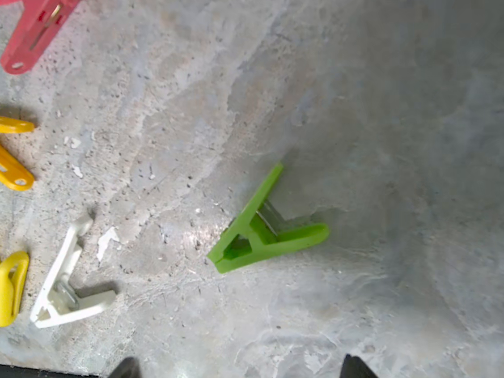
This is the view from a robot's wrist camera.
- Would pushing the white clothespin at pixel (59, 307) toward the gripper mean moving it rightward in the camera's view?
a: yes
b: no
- a
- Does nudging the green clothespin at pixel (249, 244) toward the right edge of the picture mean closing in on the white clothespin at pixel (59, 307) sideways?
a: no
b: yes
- a
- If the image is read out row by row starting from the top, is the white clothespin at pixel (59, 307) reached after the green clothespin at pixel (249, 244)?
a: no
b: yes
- b
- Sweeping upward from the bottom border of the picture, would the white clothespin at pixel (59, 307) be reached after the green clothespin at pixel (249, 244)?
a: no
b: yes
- a
